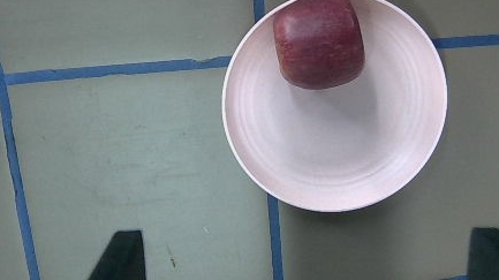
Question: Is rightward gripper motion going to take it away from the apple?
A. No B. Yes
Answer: A

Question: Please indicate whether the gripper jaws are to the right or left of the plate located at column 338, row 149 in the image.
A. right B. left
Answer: B

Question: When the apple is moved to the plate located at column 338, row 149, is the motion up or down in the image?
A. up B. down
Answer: B

